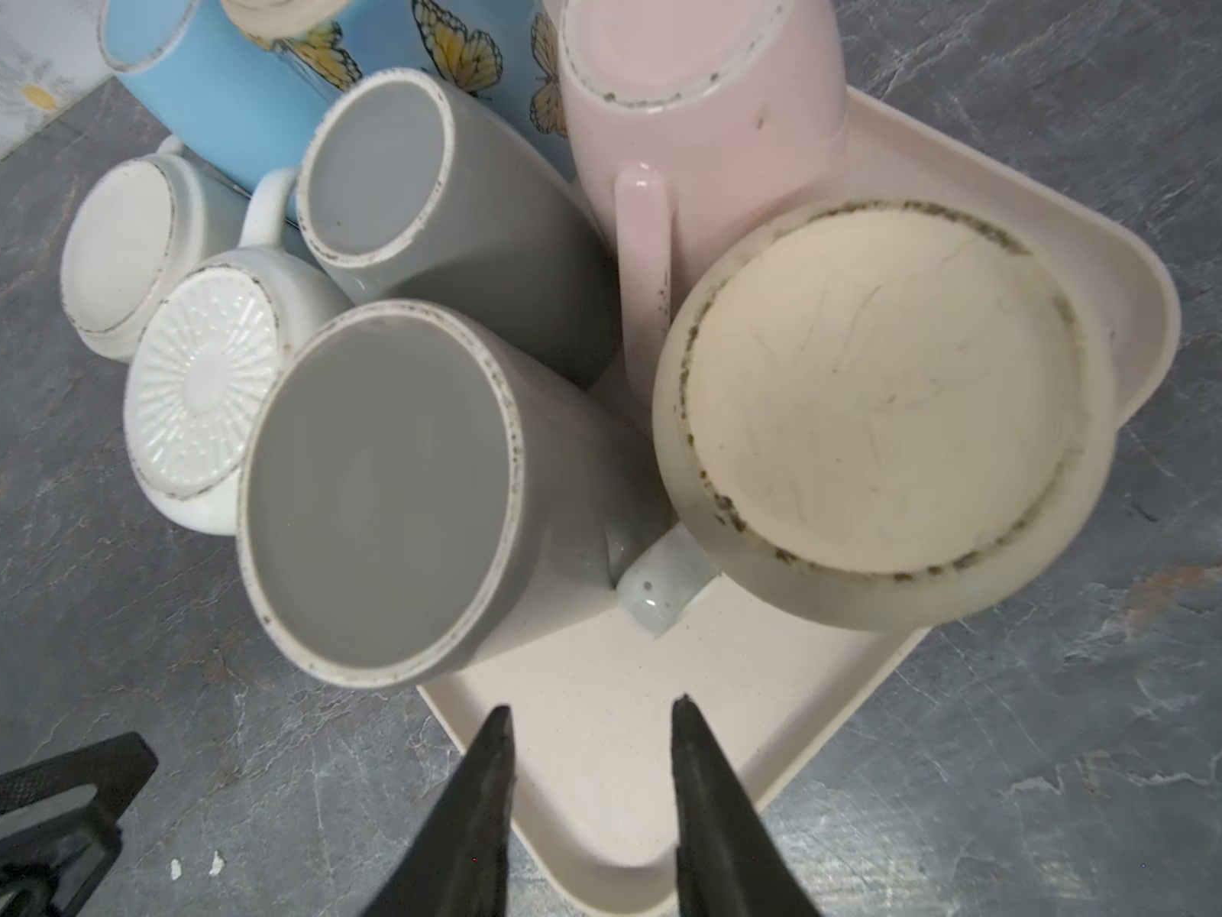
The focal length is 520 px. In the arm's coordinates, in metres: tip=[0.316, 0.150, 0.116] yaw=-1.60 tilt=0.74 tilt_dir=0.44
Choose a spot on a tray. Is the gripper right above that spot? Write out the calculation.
Tray: at (755, 684)
Going straight down, the gripper lands at: (694, 647)
Error right in the image ≈ 0.020 m
Error up in the image ≈ -0.009 m
Image right, in the arm's axes = (cos(yaw), sin(yaw)) = (cos(-1.60), sin(-1.60)) = (-0.029, -1.000)
Image up, in the arm's axes = (-sin(yaw), cos(yaw)) = (1.000, -0.029)
Move = error right × image right + error up × image up = 0.020 × (-0.029, -1.000) + (-0.009) × (1.000, -0.029) = (-0.010, -0.020) m
New position = tip + move = (0.316, 0.150) + (-0.010, -0.020) = (0.306, 0.130) m
Distance to move = √((-0.010)² + (-0.020)²) = 0.022 m
Lined up (within 0.02 m)? 0.022 ≥ 0.02, so no
